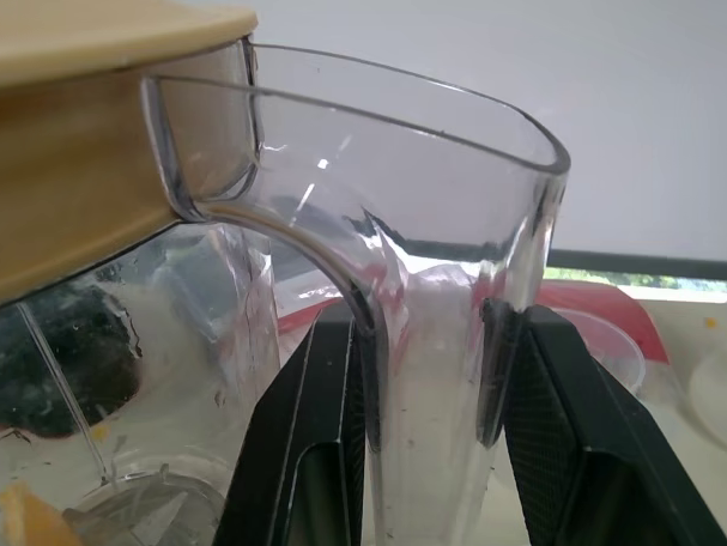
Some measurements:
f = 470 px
Say the depth of the surface at [292, 416]. Give it in centimetres.
About 6.2 cm
What's the 3D distance the surface at [363, 357] to the surface at [296, 414] in centimetres?
About 1.8 cm
In this photo, does the surface at [580, 498] lie less than 3 cm from the point the shot was taken from?
No
